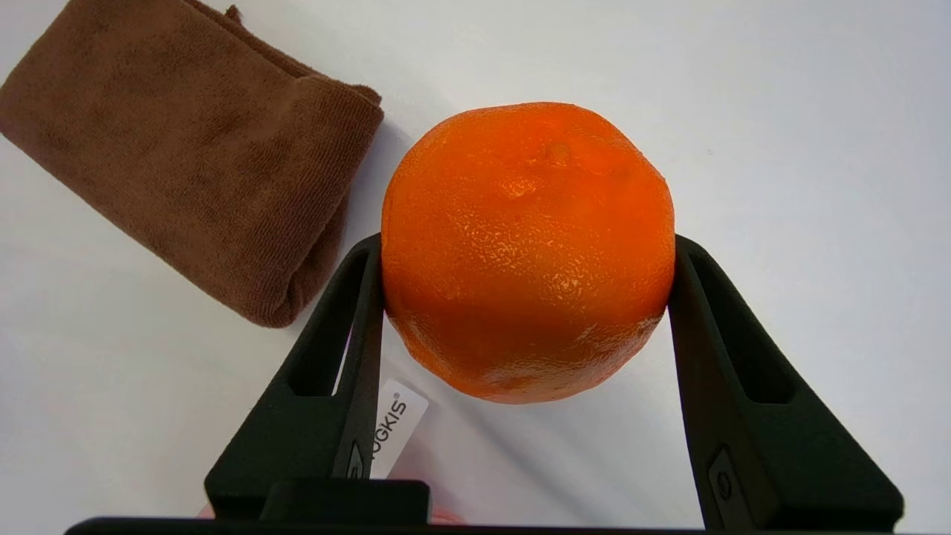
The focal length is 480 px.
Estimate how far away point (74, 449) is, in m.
0.227
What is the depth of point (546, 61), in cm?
22.4
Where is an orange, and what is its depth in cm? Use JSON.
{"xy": [526, 257], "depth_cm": 9.5}
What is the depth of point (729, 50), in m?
0.216
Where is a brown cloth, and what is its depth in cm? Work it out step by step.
Pixel: (206, 140)
Edges: (41, 37), (342, 224)
Size in the image = sqrt((342 - 41)^2 + (224 - 37)^2) = 354 px
Physical size ≈ 15.1 cm
Distance = focal length * physical size / size in the image = 480 * 15.1 / 354 = 20.5 cm
